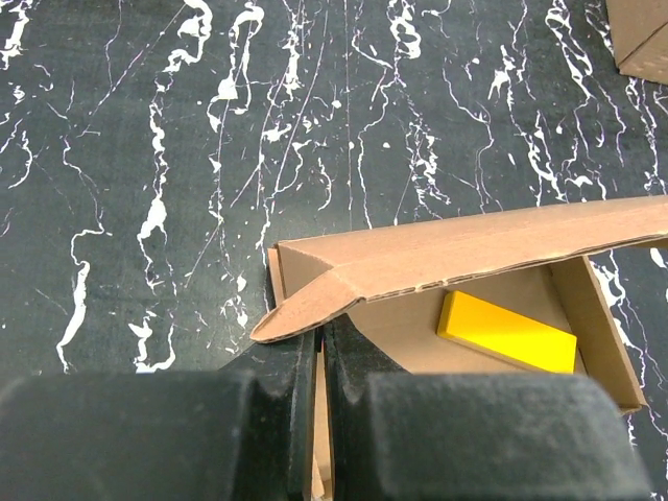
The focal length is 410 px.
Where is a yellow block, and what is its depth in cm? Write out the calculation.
Location: (474, 320)
Opposite edges: (442, 311), (574, 354)
Span in pixels = √((574 - 442)² + (354 - 311)²) = 139 px
Actual span ≈ 9.0 cm
Depth = focal length · actual span / span in pixels = 410 · 9.0 / 139 = 26.5 cm
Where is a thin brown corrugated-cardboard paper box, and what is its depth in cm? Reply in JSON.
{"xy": [639, 21], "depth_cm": 35.7}
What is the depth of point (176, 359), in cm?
23.2
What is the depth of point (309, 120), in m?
0.298
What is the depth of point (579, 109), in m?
0.350
